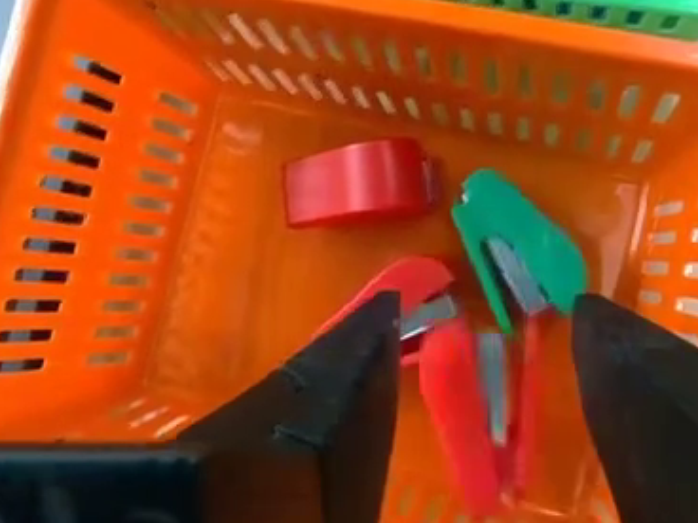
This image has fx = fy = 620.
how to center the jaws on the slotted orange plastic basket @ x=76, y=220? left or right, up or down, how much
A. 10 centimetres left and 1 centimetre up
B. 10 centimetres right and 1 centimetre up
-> A. 10 centimetres left and 1 centimetre up
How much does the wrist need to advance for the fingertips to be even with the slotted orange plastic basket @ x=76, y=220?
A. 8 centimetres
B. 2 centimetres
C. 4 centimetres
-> C. 4 centimetres
